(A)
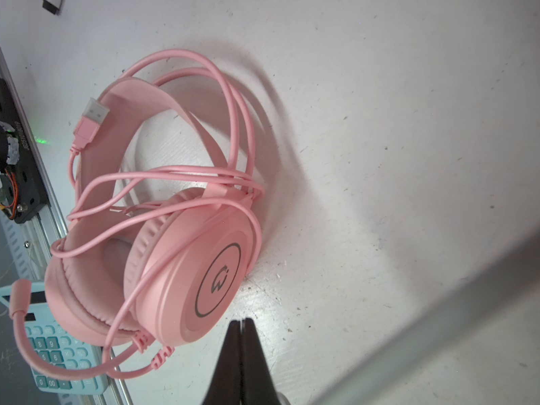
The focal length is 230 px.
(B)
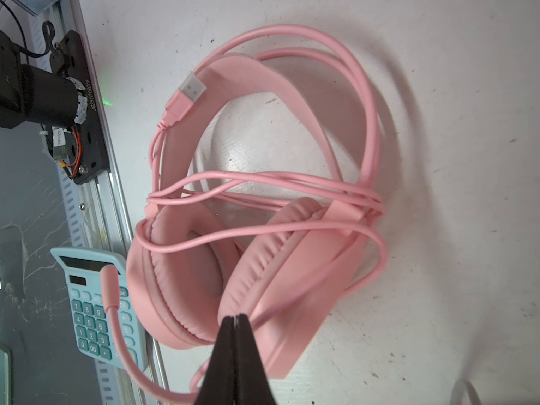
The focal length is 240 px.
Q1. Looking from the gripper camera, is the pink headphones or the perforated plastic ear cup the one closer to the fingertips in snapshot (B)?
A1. the pink headphones

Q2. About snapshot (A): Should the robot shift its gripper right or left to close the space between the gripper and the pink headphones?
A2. left

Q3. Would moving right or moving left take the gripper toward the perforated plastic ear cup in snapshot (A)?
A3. left

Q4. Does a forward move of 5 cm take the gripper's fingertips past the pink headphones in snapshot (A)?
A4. yes

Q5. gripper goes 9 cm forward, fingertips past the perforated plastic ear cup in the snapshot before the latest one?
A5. yes

